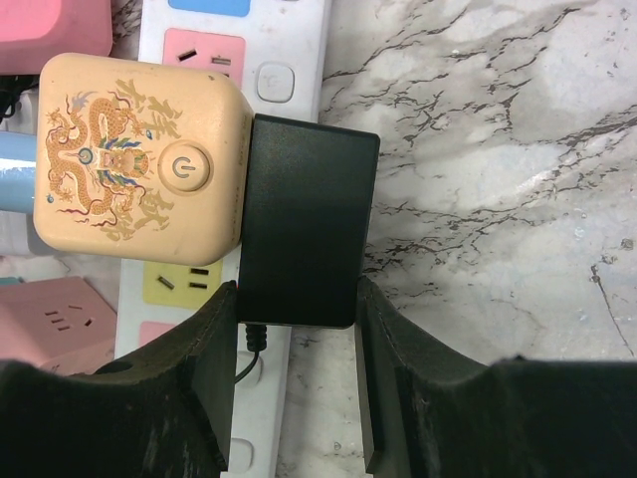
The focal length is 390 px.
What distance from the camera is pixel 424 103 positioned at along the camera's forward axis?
0.570 ft

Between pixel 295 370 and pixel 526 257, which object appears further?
pixel 295 370

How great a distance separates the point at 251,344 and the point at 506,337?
0.351 feet

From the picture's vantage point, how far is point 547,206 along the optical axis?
0.157 meters

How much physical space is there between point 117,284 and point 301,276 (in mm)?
167

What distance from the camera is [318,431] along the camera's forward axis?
0.200m

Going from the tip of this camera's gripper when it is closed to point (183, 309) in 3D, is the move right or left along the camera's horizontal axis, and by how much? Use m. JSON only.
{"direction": "left", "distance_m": 0.055}

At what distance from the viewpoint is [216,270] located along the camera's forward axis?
0.560 ft

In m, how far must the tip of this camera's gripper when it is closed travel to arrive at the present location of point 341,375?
0.067

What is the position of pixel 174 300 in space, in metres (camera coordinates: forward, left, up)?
(0.172, 0.065, -0.026)

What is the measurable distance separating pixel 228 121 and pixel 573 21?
0.468 ft

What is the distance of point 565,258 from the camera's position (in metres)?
0.156

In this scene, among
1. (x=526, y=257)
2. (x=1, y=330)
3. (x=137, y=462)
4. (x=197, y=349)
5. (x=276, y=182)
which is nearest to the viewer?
(x=137, y=462)

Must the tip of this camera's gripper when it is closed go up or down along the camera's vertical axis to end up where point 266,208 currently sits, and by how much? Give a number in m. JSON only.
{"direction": "up", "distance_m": 0.030}

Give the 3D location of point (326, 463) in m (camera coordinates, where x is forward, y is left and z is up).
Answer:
(0.199, -0.003, -0.114)

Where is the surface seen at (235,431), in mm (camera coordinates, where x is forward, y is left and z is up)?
(185, 41, -91)

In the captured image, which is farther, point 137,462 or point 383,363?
point 383,363

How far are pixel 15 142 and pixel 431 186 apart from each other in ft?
0.527

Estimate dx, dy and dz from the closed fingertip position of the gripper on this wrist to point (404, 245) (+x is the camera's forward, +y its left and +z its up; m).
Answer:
(0.031, -0.044, 0.018)

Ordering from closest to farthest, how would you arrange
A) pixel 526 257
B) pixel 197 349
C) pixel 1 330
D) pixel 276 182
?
pixel 197 349, pixel 276 182, pixel 526 257, pixel 1 330

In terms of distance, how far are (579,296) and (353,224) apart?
0.099 metres

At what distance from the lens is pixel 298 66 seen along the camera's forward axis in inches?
6.42

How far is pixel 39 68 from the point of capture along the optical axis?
0.224 m

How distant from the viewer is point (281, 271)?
136 millimetres

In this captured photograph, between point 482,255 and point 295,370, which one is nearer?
point 482,255

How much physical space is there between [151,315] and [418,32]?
0.174 meters

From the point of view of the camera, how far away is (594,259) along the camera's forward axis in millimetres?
152
